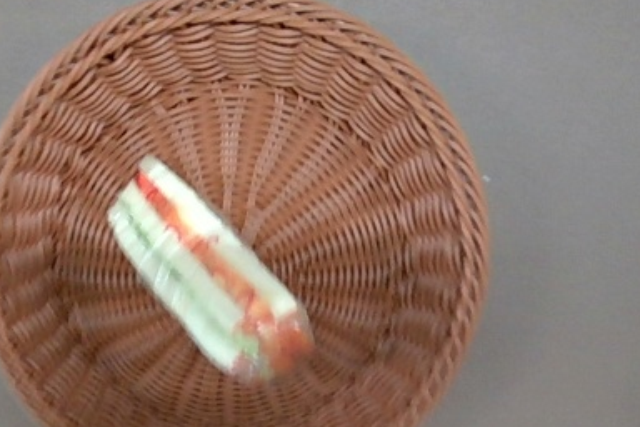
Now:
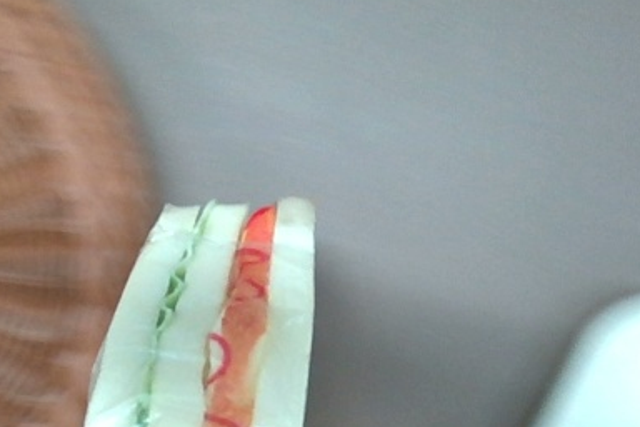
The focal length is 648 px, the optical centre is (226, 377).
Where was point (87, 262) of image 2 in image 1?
[414, 209]
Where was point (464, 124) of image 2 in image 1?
out of view
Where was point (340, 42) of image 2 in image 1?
[543, 2]
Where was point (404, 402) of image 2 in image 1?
[636, 233]
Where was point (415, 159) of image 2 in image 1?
[611, 63]
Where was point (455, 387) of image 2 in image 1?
out of view
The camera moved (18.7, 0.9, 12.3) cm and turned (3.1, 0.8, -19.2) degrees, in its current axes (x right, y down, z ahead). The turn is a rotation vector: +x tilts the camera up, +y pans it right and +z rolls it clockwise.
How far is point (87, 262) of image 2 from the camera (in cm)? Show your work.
Match in image 1: (414, 209)
Lens distortion: small
Corrected for the turn = (414, 209) rotated by (-3.1, -0.8, 19.2) degrees = (441, 314)
Parallax in x = 441 - 87 = 354 px
Pixels from centre = 441 - 226 = 215 px
Depth = (focal length × move right - pixels from centre × move ahead) / parallax = (648 × 18.7 - 215 × 12.3) / 354 = (12117.6 - 2644.5) / 354 = 9473.1 / 354 = 26.8 cm
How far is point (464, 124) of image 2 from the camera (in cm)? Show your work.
Match in image 1: out of view, so can't triangulate
Depth by eye ≈ 25.7 cm
